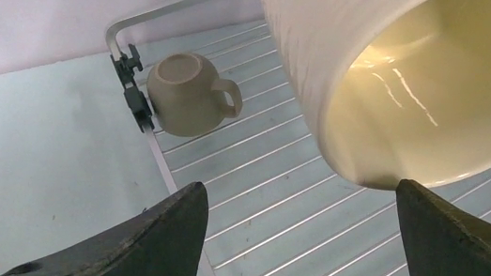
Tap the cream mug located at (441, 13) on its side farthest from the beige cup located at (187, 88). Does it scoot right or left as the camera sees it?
left
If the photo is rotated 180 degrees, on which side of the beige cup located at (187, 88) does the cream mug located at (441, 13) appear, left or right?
left
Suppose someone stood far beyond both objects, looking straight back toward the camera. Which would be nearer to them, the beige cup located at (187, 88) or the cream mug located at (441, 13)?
the beige cup
